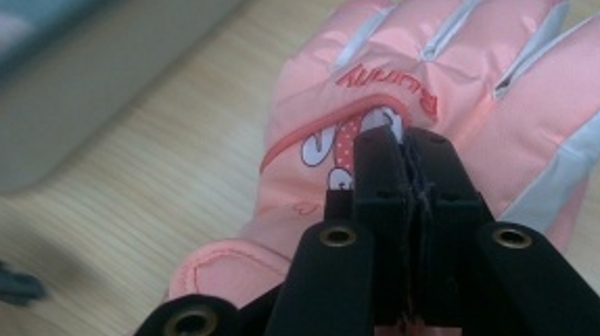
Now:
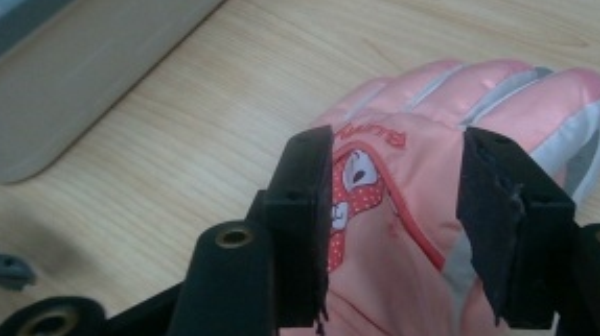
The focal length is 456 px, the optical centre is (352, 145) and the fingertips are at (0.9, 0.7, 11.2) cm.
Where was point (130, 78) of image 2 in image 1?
[132, 91]
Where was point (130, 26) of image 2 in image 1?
[141, 42]
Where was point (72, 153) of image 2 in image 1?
[73, 166]
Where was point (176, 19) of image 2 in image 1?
[182, 37]
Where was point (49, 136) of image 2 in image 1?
[53, 150]
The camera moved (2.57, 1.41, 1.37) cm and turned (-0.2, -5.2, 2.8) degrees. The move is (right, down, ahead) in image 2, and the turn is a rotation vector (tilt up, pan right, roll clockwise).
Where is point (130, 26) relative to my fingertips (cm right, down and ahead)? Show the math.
Same point in image 1: (141, 42)
Lens distortion: small
Without the rotation = (141, 42) rotated by (0.2, 5.2, -2.8) degrees = (185, 53)
Parallax in x = 185 - 130 = 55 px
Pixels from centre = 185 - 352 = -167 px
Depth = (focal length · move right - pixels from centre · move ahead) / parallax = (456 · 2.57 - (-167) · 1.37) / 55 = (1171.92 - (-228.79)) / 55 = 1400.71 / 55 = 25.5 cm
Right of the camera = (x - centre x) · depth / focal length = (130 - 352) · 25.5 / 456 = -12.4 cm
Down from the camera = (y - centre y) · depth / focal length = (26 - 145) · 25.5 / 456 = -6.7 cm
Offset = (right, down, depth) - fingertips = (-12.4, -6.7, 25.5) - (0.9, 0.7, 11.2) = (-13.3, -7.4, 14.3) cm
Is that point where the fingertips would close? no
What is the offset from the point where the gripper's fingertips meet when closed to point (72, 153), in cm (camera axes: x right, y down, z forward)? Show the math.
Same point in image 1: (73, 166)
Lens distortion: small
Without the rotation = (73, 166) rotated by (0.2, 5.2, -2.8) degrees = (128, 175)
Parallax in x = 128 - 72 = 56 px
Pixels from centre = 128 - 352 = -224 px
Depth = (focal length · move right - pixels from centre · move ahead) / parallax = (456 · 2.57 - (-224) · 1.37) / 56 = (1171.92 - (-306.88)) / 56 = 1478.8 / 56 = 26.4 cm
Right of the camera ≈ -16.4 cm
Down from the camera ≈ 0.5 cm
Offset = (right, down, depth) - fingertips = (-16.4, 0.5, 26.4) - (0.9, 0.7, 11.2) = (-17.3, -0.2, 15.2) cm
Is that point where the fingertips would close? no
